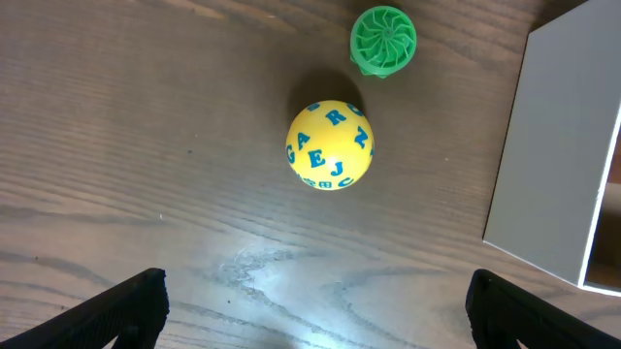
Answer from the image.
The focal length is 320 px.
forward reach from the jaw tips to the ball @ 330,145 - 12 centimetres.
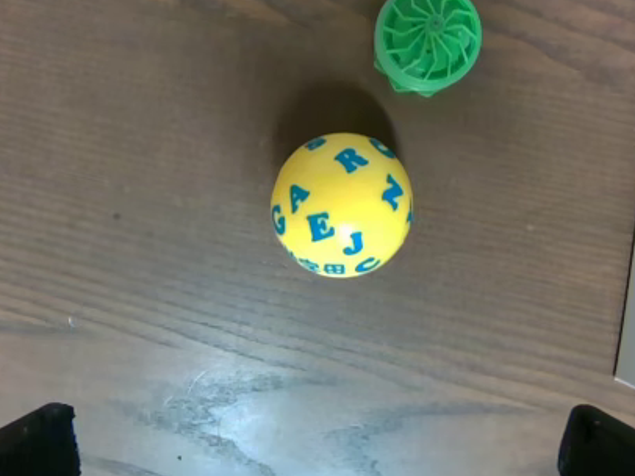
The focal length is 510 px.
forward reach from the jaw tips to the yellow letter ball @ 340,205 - 12 centimetres.
